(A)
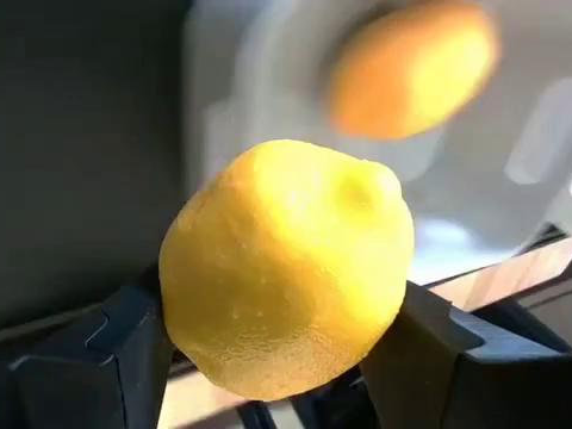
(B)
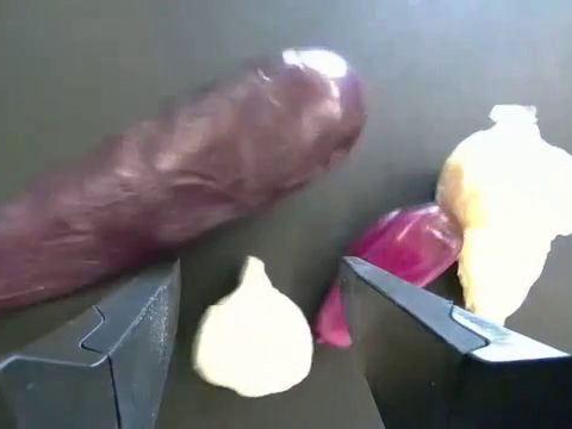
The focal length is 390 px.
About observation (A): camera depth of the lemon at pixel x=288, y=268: 69 mm
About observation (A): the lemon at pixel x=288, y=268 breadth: 57 mm
